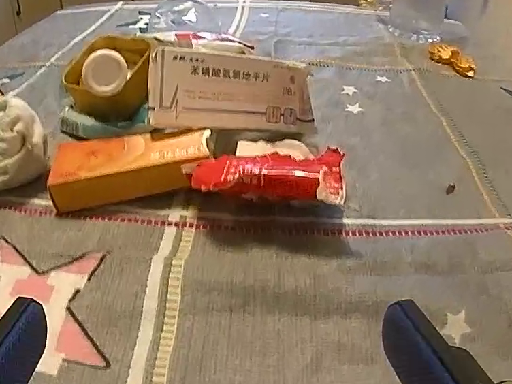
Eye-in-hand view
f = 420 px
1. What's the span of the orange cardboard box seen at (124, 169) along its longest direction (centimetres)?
Probably 10.3cm.
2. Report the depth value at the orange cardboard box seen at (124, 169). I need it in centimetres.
About 24.1cm.
